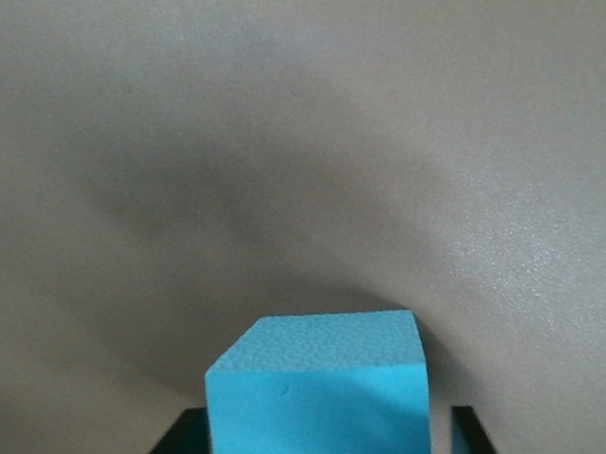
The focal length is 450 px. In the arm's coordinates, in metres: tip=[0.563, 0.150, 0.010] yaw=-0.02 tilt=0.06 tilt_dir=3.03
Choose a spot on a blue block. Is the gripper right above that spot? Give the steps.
Blue block: pixel (317, 397)
Going straight down, the gripper lands at: (330, 417)
Offset right in the image ≈ 0.002 m
Offset up in the image ≈ 0.028 m
Image right, in the arm's axes = (cos(yaw), sin(yaw)) = (cos(-0.02), sin(-0.02)) = (1.000, -0.020)
Image up, in the arm's axes = (-sin(yaw), cos(yaw)) = (0.020, 1.000)
Move = offset right × image right + offset up × image up = 0.002 × (1.000, -0.020) + 0.028 × (0.020, 1.000) = (0.003, 0.028) m
Target = tip + move = (0.563, 0.150) + (0.003, 0.028) = (0.566, 0.178) m
Length of the move = √(0.003² + 0.028²) = 0.028 m
Lined up (within 0.02 m)? 0.028 ≥ 0.02, so no
